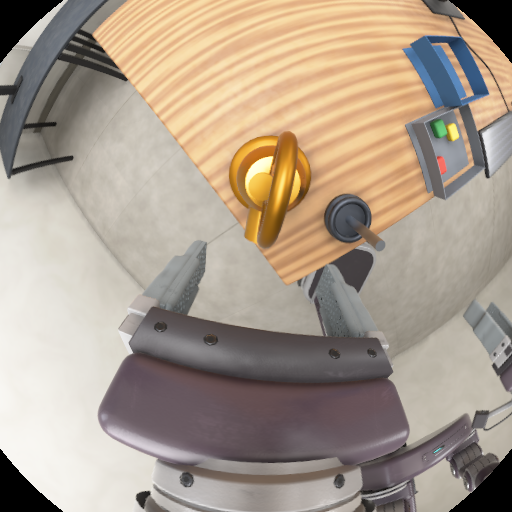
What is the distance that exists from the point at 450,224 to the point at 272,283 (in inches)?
66.62

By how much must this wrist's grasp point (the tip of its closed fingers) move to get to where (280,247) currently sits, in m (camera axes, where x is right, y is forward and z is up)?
(0.050, 0.290, 0.029)

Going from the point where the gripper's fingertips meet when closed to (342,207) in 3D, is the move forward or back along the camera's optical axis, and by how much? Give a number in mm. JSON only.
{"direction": "forward", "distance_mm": 207}

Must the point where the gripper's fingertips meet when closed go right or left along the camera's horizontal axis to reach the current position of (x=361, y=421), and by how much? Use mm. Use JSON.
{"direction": "right", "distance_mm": 23}

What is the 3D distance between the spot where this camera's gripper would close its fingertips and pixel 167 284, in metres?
0.082

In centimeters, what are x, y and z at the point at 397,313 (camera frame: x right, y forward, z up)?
(143.3, 152.8, -58.2)

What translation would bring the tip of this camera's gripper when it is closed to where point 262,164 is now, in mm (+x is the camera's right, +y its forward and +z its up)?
(1, 68, 123)

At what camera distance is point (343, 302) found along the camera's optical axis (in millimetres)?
106

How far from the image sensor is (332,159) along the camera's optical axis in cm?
34.3

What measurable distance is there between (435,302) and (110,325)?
10.196ft

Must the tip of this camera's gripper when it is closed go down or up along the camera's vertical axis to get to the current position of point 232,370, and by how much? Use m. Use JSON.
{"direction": "down", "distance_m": 0.023}

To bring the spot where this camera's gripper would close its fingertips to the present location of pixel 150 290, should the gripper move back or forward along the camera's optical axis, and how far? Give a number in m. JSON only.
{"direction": "back", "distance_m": 0.070}

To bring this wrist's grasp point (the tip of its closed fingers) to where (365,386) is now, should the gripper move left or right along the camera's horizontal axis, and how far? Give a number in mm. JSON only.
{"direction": "right", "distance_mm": 29}

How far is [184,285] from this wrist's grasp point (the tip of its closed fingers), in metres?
0.072

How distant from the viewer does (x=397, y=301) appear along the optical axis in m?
1.453

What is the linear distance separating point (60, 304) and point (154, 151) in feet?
3.854

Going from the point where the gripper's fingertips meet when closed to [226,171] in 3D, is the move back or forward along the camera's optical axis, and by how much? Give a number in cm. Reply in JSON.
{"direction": "forward", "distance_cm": 21.5}

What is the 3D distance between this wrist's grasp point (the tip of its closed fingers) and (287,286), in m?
1.286

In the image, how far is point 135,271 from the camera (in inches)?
55.73

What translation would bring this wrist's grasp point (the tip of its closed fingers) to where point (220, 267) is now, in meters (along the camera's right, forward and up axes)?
(-0.258, 1.197, -0.072)
